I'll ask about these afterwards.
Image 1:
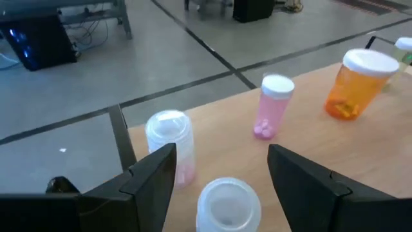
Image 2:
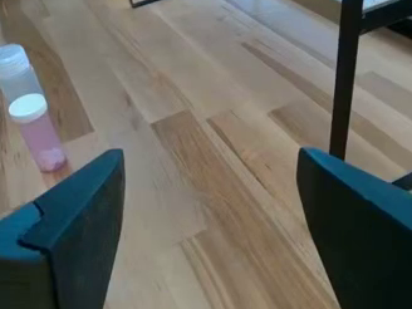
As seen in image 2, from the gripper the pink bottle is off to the left.
